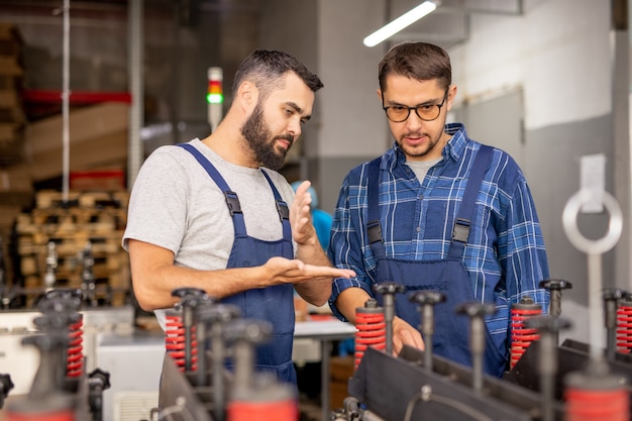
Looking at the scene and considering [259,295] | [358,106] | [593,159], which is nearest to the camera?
[259,295]

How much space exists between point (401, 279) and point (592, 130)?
251 centimetres

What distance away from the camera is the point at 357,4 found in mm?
6125

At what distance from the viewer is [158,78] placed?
24.6 feet

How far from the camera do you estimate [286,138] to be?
6.09 feet

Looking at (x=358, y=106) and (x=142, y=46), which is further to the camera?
(x=142, y=46)

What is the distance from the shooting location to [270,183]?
193cm

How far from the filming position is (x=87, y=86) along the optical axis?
732 cm

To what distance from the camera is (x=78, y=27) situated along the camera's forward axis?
7.48 meters

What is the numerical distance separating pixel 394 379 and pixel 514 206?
2.51ft

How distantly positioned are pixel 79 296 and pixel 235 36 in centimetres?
636

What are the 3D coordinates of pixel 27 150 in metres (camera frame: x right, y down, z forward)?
(-2.55, -0.53, 6.18)

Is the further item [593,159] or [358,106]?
[358,106]

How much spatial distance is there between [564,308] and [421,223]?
2.59 metres

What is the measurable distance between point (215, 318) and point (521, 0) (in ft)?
13.6

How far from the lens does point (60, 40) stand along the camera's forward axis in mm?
7355

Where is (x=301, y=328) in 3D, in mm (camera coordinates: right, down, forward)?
(-73, 593, 3506)

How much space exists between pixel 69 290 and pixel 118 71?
6.31 metres

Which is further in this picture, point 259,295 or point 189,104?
point 189,104

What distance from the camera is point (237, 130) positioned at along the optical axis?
6.14 feet

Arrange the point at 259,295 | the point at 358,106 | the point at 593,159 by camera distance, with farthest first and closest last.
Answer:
the point at 358,106, the point at 593,159, the point at 259,295

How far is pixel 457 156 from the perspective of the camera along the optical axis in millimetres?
1910

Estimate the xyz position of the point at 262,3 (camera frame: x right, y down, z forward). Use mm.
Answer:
(-571, -2231, 7531)
